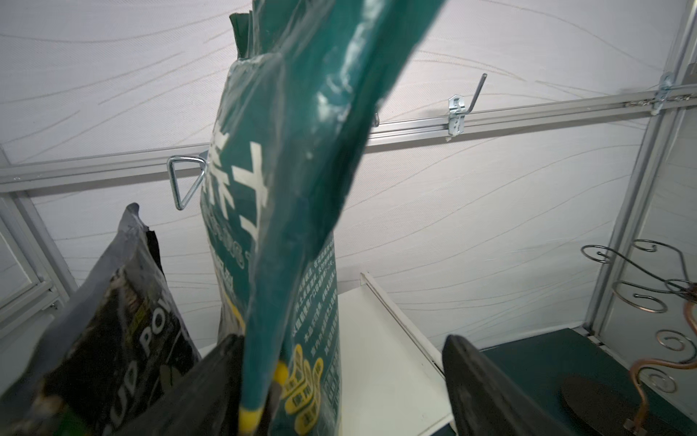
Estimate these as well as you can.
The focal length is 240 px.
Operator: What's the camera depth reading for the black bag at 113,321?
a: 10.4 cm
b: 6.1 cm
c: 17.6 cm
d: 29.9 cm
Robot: a
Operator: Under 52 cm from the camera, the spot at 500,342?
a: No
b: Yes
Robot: a
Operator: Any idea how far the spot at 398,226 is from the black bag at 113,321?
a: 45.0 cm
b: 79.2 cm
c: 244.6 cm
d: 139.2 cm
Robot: a
